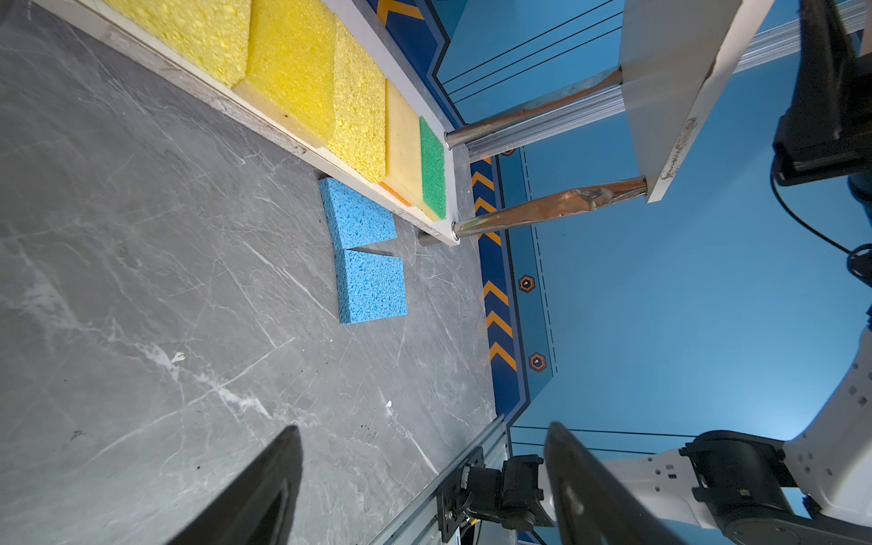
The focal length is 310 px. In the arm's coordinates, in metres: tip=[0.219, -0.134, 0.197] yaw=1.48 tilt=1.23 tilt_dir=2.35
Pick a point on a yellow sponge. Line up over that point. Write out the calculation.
Yellow sponge: at (201, 27)
Spot straight below the gripper: (133, 417)
Error right in the picture ~ -0.048 m (measured in the arm's xy plane; from this camera angle, the point appears right of the landing spot)
Error up in the picture ~ 0.184 m
Picture right, in the arm's axes = (cos(yaw), sin(yaw)) = (cos(1.48), sin(1.48)) = (0.091, 0.996)
Picture up, in the arm's axes = (-sin(yaw), cos(yaw)) = (-0.996, 0.091)
Move = error right * picture right + error up * picture up = -0.048 * (0.091, 0.996) + 0.184 * (-0.996, 0.091) = (-0.188, -0.031) m
New position = tip + move = (0.219, -0.134) + (-0.188, -0.031) = (0.031, -0.165) m
Distance to move = sqrt((-0.188)**2 + (-0.031)**2) = 0.191 m
Lined up before the move (within 0.02 m)? 0.191 >= 0.02, so no
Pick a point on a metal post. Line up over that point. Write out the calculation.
Metal post: at (577, 201)
Spot straight below the gripper: (133, 417)
Error right in the picture ~ 0.338 m
Error up in the picture ~ 0.239 m
Picture right, in the arm's axes = (cos(yaw), sin(yaw)) = (cos(1.48), sin(1.48)) = (0.091, 0.996)
Picture up, in the arm's axes = (-sin(yaw), cos(yaw)) = (-0.996, 0.091)
Move = error right * picture right + error up * picture up = 0.338 * (0.091, 0.996) + 0.239 * (-0.996, 0.091) = (-0.207, 0.358) m
New position = tip + move = (0.219, -0.134) + (-0.207, 0.358) = (0.012, 0.224) m
Distance to move = sqrt((-0.207)**2 + 0.358**2) = 0.414 m
Lined up before the move (within 0.02 m)? 0.414 >= 0.02, so no
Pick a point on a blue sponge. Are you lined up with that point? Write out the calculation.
Blue sponge: at (370, 282)
Spot straight below the gripper: (133, 417)
Error right in the picture ~ 0.190 m
Error up in the picture ~ 0.124 m
Picture right, in the arm's axes = (cos(yaw), sin(yaw)) = (cos(1.48), sin(1.48)) = (0.091, 0.996)
Picture up, in the arm's axes = (-sin(yaw), cos(yaw)) = (-0.996, 0.091)
Move = error right * picture right + error up * picture up = 0.190 * (0.091, 0.996) + 0.124 * (-0.996, 0.091) = (-0.106, 0.201) m
New position = tip + move = (0.219, -0.134) + (-0.106, 0.201) = (0.113, 0.067) m
Distance to move = sqrt((-0.106)**2 + 0.201**2) = 0.227 m
Lined up (within 0.02 m)? 0.227 >= 0.02, so no
